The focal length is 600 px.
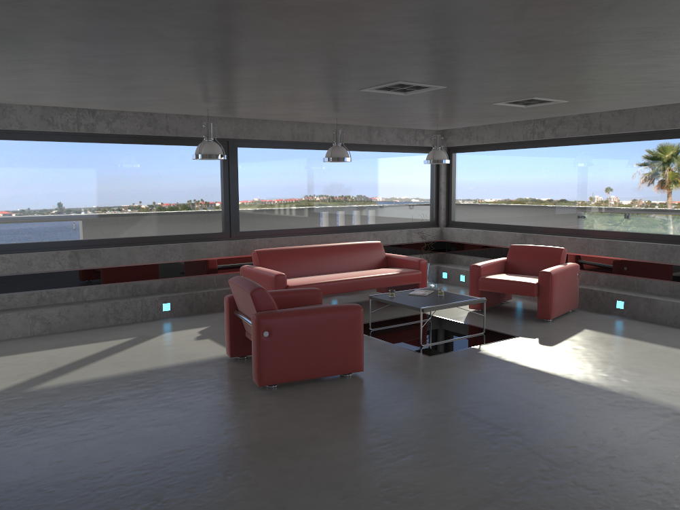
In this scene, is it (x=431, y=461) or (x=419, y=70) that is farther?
(x=419, y=70)

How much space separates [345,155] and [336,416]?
4.11m

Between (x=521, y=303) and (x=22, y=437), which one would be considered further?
(x=521, y=303)

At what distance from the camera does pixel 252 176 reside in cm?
919

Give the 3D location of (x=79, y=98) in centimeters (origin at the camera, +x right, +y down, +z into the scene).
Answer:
(-257, -154, 592)

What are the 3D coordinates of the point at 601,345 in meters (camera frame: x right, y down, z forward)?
(2.87, 1.00, 6.61)

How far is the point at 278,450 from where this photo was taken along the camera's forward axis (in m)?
4.05

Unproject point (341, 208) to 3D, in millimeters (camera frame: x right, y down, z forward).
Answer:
(28, -792, 10172)

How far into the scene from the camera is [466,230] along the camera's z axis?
10.8 meters

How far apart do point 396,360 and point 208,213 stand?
13.4 feet

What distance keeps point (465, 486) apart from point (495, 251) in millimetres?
7150

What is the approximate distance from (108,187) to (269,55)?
15.6ft

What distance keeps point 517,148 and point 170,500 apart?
821cm

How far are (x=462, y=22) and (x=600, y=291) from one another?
6.11 metres

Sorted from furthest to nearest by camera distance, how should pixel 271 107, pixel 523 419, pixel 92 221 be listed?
pixel 92 221 > pixel 271 107 > pixel 523 419

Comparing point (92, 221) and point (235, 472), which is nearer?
point (235, 472)

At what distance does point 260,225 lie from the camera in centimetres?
934

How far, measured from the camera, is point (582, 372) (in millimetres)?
5688

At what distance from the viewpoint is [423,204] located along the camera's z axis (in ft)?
36.8

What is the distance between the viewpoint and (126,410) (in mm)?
4788

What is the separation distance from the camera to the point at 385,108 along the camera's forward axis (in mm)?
6952

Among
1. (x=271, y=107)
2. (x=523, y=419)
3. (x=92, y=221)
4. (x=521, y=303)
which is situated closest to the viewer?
(x=523, y=419)

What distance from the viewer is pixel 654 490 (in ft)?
11.5
